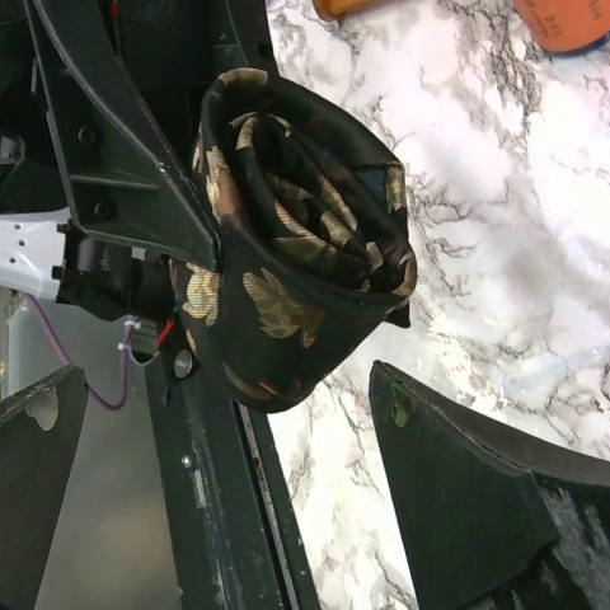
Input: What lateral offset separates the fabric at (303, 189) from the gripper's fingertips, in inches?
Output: right by 1.0 in
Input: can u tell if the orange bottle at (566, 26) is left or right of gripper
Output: right
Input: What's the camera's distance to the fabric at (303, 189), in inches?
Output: 6.7 in
